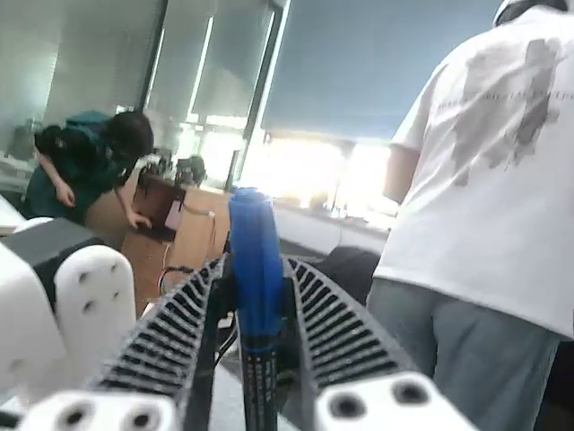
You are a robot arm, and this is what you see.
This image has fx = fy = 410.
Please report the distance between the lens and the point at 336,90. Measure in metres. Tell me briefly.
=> About 2.54 meters.
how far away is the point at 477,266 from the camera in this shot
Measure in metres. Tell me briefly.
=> Depth: 0.61 meters.
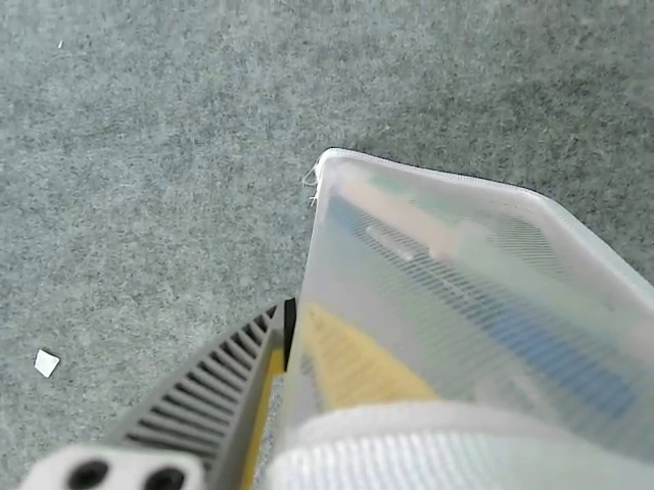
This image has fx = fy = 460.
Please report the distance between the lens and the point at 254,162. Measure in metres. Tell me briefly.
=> About 0.23 meters.
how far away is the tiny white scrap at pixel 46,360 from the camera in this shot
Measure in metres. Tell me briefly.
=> Depth: 0.26 meters.
